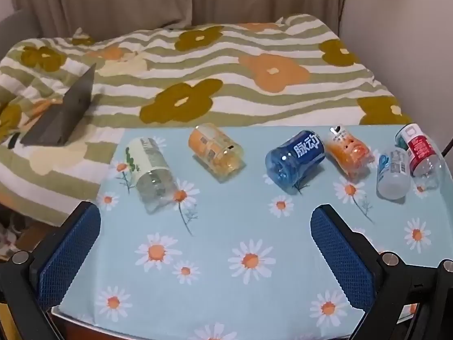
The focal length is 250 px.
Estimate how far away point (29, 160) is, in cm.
73.5
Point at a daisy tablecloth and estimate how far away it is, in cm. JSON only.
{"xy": [240, 234], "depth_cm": 34.0}
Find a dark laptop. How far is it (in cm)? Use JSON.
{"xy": [66, 112], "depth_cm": 73.7}
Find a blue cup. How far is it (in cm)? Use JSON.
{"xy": [294, 158], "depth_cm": 35.8}
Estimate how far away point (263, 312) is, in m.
0.250
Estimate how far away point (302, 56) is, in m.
1.059
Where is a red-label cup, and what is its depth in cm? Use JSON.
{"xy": [419, 149], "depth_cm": 34.3}
